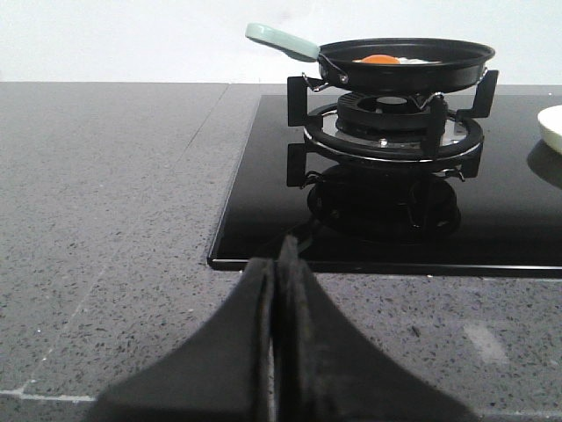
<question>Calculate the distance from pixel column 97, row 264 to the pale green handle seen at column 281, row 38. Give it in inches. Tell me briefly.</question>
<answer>Around 8.2 in.</answer>
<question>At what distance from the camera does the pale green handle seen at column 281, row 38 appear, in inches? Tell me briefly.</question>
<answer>It's about 13.1 in away.</answer>
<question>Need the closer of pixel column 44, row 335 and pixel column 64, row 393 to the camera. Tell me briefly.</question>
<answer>Pixel column 64, row 393 is in front.</answer>
